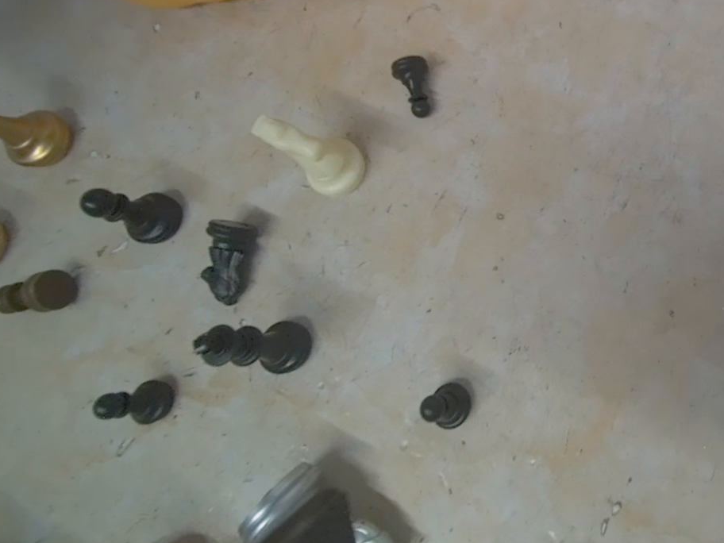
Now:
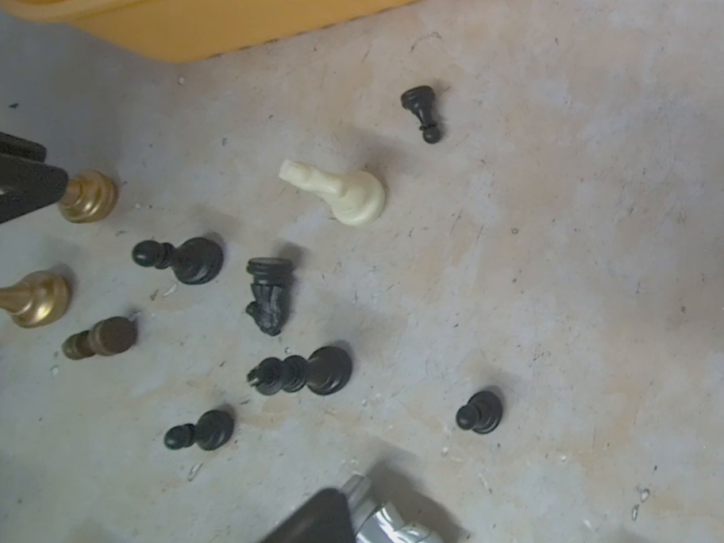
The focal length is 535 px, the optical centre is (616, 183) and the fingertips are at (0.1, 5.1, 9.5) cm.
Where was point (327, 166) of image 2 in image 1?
[305, 128]
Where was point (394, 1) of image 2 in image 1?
out of view
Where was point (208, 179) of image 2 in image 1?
[174, 132]
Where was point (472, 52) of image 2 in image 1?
[471, 28]
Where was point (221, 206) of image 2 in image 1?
[185, 162]
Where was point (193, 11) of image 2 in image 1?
out of view
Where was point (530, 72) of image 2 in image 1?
[530, 54]
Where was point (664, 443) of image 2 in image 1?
[640, 453]
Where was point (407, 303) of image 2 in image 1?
[378, 283]
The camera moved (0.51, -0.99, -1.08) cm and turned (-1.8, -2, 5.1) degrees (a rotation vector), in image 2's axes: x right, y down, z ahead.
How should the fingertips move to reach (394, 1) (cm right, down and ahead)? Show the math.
In image 1: out of view, so can't triangulate
Estimated depth ≈ 25.9 cm
Right of the camera ≈ -10.8 cm
Down from the camera ≈ -8.2 cm
From the fingertips = (right, down, depth) - fingertips = (-10.8, -8.2, 25.9) - (0.1, 5.1, 9.5) = (-10.9, -13.3, 16.4) cm
Would closing now pinch that exact spot? no
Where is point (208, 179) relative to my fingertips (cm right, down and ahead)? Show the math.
In image 1: (174, 132)
Lens distortion: small, but non-square pixels can throw off triangulation
Estimated depth ≈ 26.3 cm
Right of the camera = (x - centre x) × depth / focal length = (208 - 616) × 26.3 / 535 = -20.1 cm
Down from the camera = (y - centre y) × depth / focal length = (179 - 183) × 26.3 / 535 = -0.2 cm
From the fingertips = (right, down, depth) - fingertips = (-20.1, -0.2, 26.3) - (0.1, 5.1, 9.5) = (-20.2, -5.3, 16.8) cm
Would closing now pinch that exact spot? no
